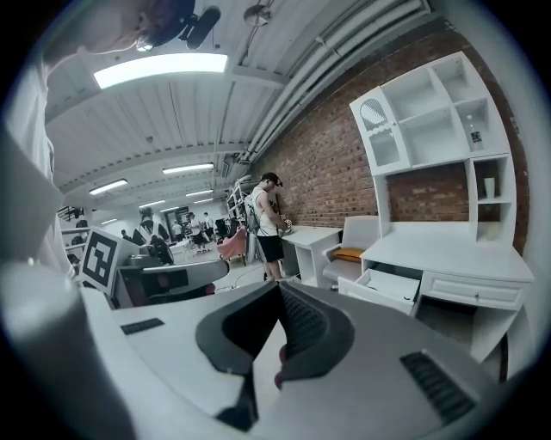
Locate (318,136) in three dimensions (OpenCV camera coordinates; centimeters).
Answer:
(56.1, -112.0, 154.6)

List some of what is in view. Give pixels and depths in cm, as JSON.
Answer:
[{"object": "person", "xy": [269, 215], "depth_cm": 155.4}, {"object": "open drawer", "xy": [390, 289], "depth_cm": 58.9}]

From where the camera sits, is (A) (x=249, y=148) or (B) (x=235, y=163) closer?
(A) (x=249, y=148)

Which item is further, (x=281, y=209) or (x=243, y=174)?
(x=243, y=174)

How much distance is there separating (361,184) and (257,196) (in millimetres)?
1169

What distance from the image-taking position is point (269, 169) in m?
2.977

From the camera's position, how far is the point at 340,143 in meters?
1.316

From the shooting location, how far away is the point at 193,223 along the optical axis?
4.118m

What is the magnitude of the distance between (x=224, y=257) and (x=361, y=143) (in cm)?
336.6

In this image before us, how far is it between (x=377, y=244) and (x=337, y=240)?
68.5 cm

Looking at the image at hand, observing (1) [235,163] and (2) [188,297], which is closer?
(2) [188,297]

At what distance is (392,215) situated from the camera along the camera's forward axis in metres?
1.011

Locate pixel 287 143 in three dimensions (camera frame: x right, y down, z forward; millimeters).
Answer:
(182, -1371, 2179)

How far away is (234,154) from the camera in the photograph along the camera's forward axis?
3565 millimetres

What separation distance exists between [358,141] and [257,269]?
2.659m

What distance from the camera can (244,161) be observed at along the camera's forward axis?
3.289m

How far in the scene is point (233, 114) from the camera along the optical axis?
1929mm

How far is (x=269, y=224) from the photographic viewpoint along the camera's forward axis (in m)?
1.608
